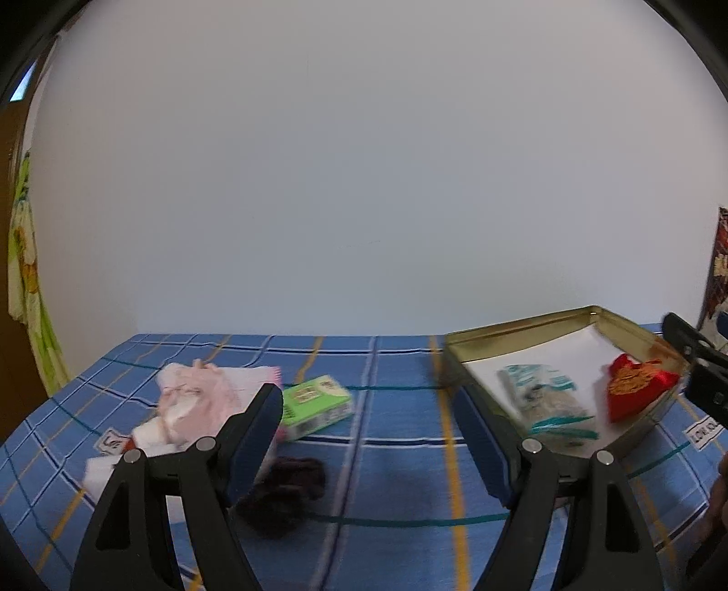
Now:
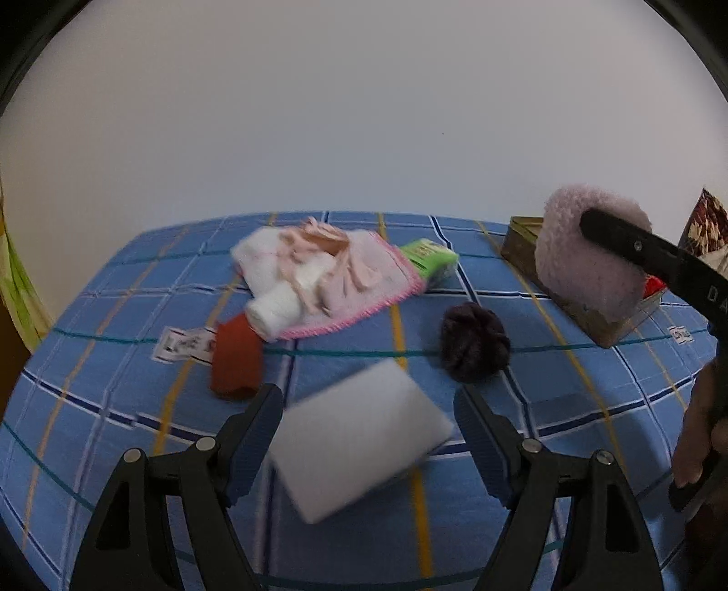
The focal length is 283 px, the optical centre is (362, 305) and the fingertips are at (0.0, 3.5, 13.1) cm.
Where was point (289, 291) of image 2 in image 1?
[159, 425]
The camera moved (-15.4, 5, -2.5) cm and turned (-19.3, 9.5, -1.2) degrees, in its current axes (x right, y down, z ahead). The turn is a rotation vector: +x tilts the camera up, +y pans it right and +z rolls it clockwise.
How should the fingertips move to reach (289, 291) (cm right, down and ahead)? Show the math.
In image 1: (159, 425)
Lens distortion: too large to triangulate
Depth by eye: about 19.7 cm
Right of the camera: about -5.3 cm
Down from the camera: about -1.1 cm
Offset = (right, down, depth) - fingertips = (-5.3, -1.1, 19.7) - (0.0, 3.5, 13.1) = (-5.3, -4.6, 6.6) cm
Is that point where the fingertips would close? no
